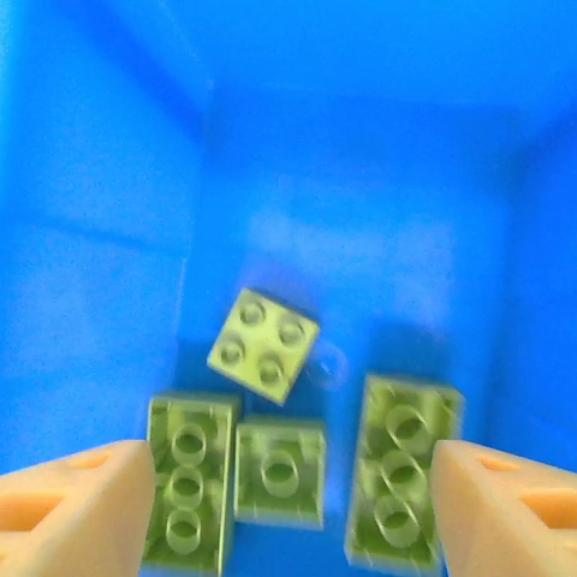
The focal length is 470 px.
(1) From this photo, how wide is the small green lego at x=261, y=349?
[1] 2.1 cm [2] 7.7 cm [3] 5.0 cm [4] 3.2 cm
Solution: 4
(2) What's the minimum gripper opening that fits around the green brick at x=280, y=451?
[1] 3.1 cm [2] 6.6 cm [3] 1.5 cm [4] 13.9 cm
Solution: 1
(3) Camera distance of the small green lego at x=261, y=349?
[1] 35.0 cm [2] 12.2 cm [3] 24.6 cm [4] 17.3 cm
Solution: 4
